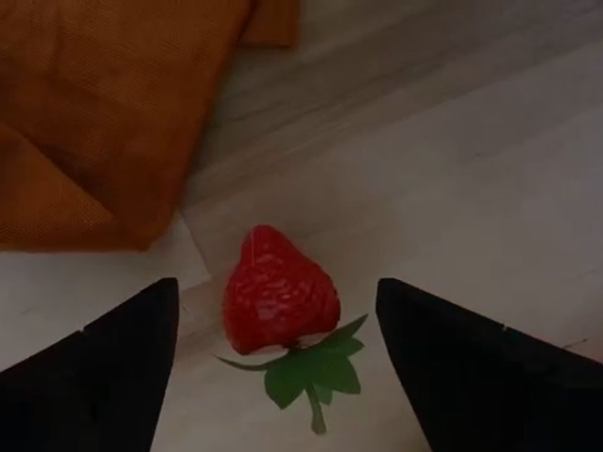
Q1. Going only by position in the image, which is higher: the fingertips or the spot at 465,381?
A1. the fingertips

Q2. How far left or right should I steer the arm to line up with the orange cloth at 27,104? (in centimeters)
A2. left: 6.5 centimeters

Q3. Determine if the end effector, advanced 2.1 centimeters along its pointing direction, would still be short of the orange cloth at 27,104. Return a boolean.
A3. false

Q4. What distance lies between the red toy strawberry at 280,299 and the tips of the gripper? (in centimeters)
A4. 0.9 centimeters

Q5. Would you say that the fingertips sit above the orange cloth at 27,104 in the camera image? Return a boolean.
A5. false

